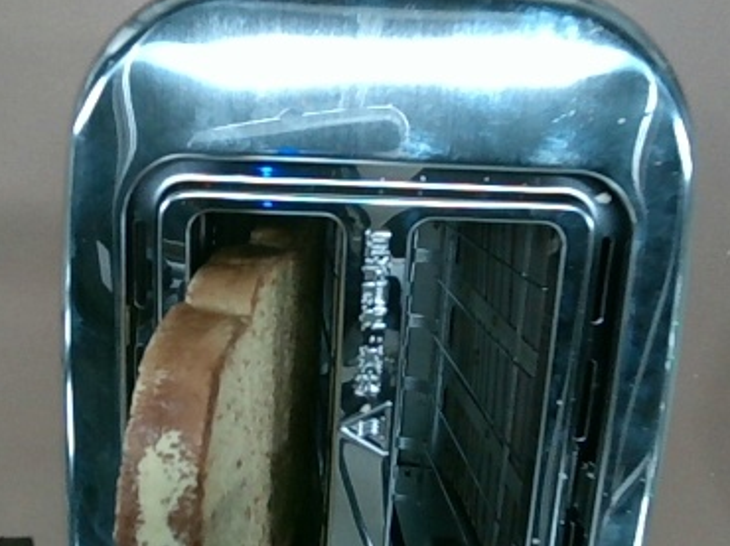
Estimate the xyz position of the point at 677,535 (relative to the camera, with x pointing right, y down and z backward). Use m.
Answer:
(0.163, 0.138, -0.421)

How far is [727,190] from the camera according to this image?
38.0 centimetres

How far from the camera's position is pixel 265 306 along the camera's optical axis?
0.588 feet

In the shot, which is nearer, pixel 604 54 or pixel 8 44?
pixel 604 54

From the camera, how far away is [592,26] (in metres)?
0.175

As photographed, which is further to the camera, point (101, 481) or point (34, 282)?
point (34, 282)

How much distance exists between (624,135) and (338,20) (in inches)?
2.74

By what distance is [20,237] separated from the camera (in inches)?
13.76

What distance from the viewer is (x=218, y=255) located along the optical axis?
189 millimetres

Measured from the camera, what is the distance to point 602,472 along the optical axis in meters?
0.201

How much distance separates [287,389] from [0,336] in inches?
9.02

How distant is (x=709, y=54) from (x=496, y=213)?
23.7 centimetres

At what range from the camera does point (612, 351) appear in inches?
7.62

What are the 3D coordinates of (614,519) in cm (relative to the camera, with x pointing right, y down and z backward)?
(6.3, 6.4, -20.4)

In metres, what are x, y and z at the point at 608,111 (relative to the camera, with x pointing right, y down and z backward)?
(0.054, -0.036, -0.178)

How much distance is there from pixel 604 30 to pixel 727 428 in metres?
0.298

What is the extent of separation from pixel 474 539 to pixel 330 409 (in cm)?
10.1

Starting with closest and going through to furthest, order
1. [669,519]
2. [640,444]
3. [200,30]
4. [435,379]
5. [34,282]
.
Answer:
[200,30]
[640,444]
[435,379]
[34,282]
[669,519]

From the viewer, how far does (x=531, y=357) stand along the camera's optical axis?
0.207m

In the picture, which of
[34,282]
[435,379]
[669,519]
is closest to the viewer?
[435,379]

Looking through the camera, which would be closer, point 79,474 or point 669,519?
point 79,474

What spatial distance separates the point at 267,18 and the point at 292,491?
0.124 metres

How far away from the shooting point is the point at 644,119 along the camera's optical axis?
0.591ft
